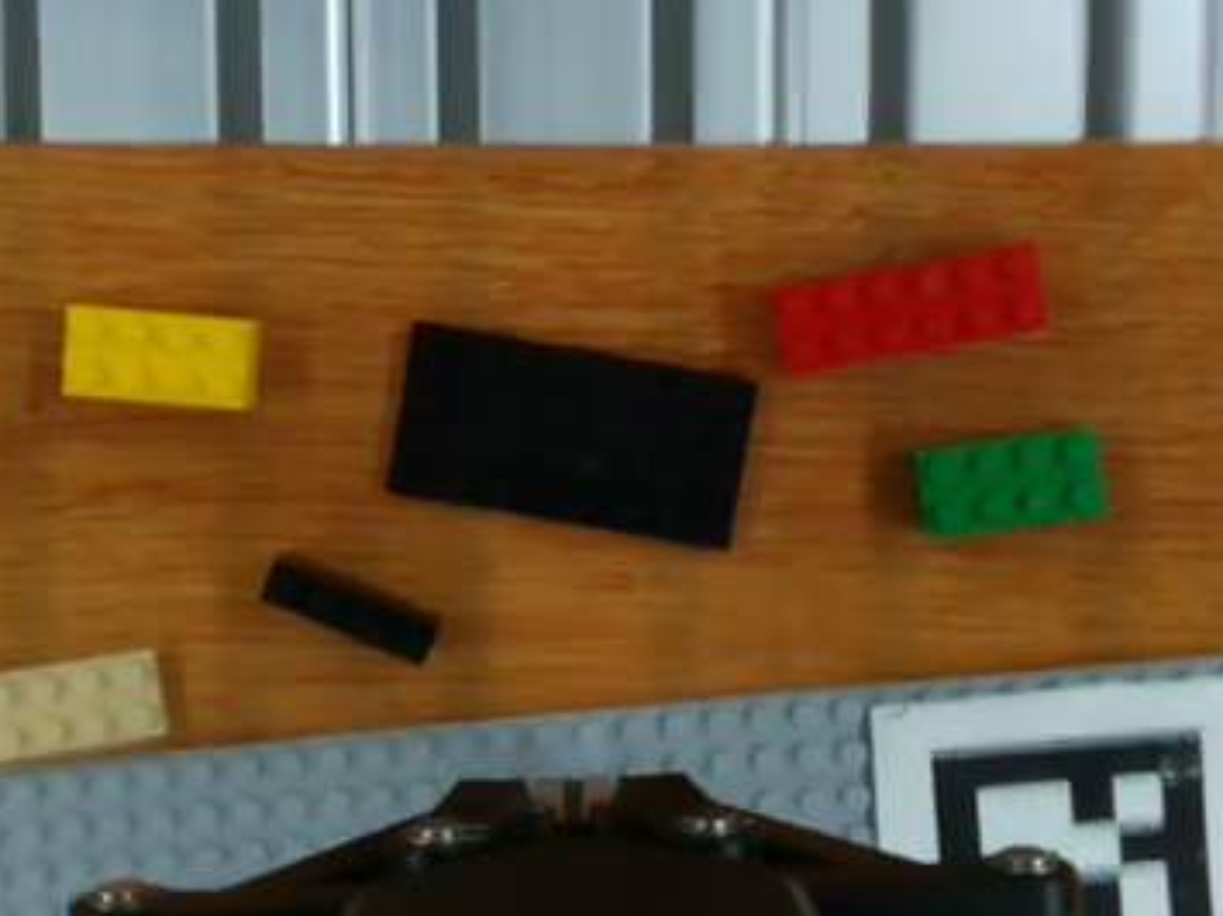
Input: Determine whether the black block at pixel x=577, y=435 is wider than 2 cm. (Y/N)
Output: Y.
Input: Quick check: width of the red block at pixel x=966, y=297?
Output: Maybe 1.5 cm.
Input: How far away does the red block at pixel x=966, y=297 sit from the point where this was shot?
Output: Estimated at 27.7 cm.
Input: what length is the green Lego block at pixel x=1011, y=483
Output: 3.3 cm end to end.
